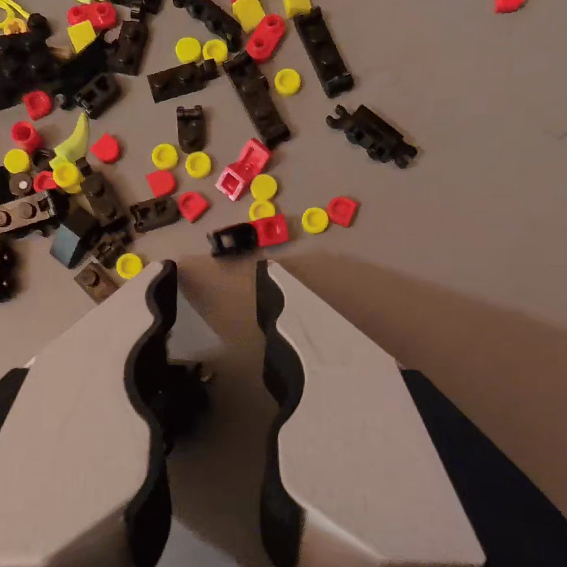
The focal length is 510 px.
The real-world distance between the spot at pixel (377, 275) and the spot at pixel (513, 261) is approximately 40 mm.
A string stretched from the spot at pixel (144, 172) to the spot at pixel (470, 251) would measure 102 mm.
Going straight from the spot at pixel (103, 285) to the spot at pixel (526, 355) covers 126 mm.
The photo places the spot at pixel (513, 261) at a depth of 161 mm.
